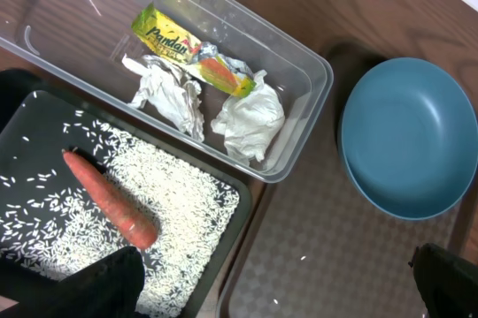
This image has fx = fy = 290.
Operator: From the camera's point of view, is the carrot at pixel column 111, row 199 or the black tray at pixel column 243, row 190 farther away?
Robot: The black tray
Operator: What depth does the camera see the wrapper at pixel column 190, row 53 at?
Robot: ~0.314 metres
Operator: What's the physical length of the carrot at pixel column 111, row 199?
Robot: ~0.128 metres
